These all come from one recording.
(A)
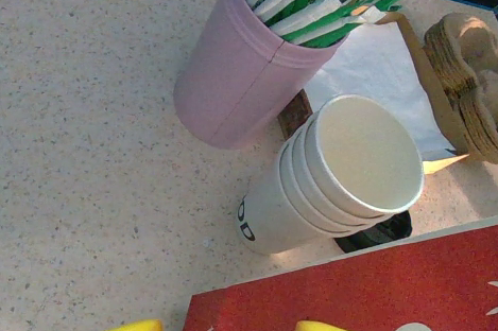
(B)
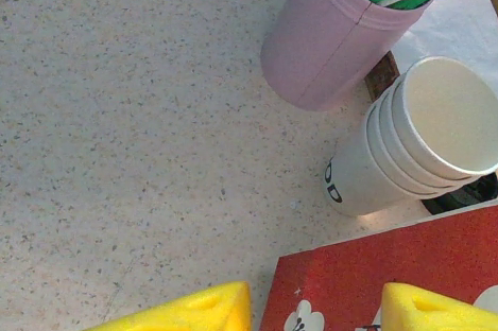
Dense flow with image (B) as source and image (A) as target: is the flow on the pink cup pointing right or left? left
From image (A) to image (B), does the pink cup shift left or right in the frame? right
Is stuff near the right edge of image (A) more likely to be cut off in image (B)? yes
